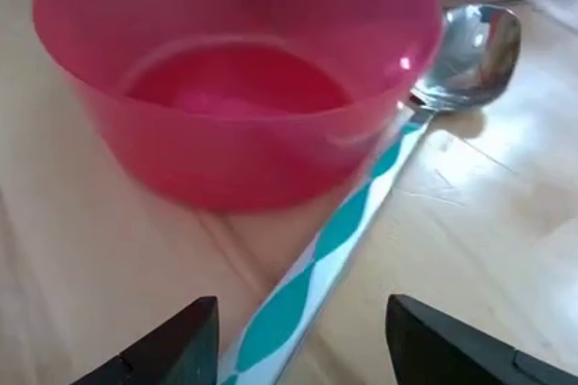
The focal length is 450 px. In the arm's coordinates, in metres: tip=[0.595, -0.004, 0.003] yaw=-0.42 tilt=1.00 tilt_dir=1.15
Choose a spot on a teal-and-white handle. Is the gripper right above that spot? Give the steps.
Teal-and-white handle: pixel (313, 268)
Going straight down, the gripper lands at: (311, 336)
Offset right in the picture ≈ 0.001 m
Offset up in the picture ≈ 0.020 m
Picture right, in the arm's axes = (cos(yaw), sin(yaw)) = (cos(-0.42), sin(-0.42)) = (0.913, -0.408)
Picture up, in the arm's axes = (-sin(yaw), cos(yaw)) = (0.408, 0.913)
Move = offset right × picture right + offset up × picture up = 0.001 × (0.913, -0.408) + 0.020 × (0.408, 0.913) = (0.009, 0.018) m
New position = tip + move = (0.595, -0.004) + (0.009, 0.018) = (0.604, 0.014) m
Length of the move = √(0.009² + 0.018²) = 0.02012 m
Lined up (within 0.02 m)? 0.02012 ≥ 0.02, so no
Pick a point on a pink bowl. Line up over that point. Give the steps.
Pink bowl: pixel (237, 96)
Going straight down, the gripper lands at: (311, 336)
Offset right in the picture ≈ -0.024 m
Offset up in the picture ≈ 0.097 m
Picture right, in the arm's axes = (cos(yaw), sin(yaw)) = (cos(-0.42), sin(-0.42)) = (0.913, -0.408)
Picture up, in the arm's axes = (-sin(yaw), cos(yaw)) = (0.408, 0.913)
Move = offset right × picture right + offset up × picture up = -0.024 × (0.913, -0.408) + 0.097 × (0.408, 0.913) = (0.018, 0.098) m
New position = tip + move = (0.595, -0.004) + (0.018, 0.098) = (0.613, 0.094) m
Length of the move = √(0.018² + 0.098²) = 0.100 m
Already lined up (within 0.02 m)? 0.100 ≥ 0.02, so no
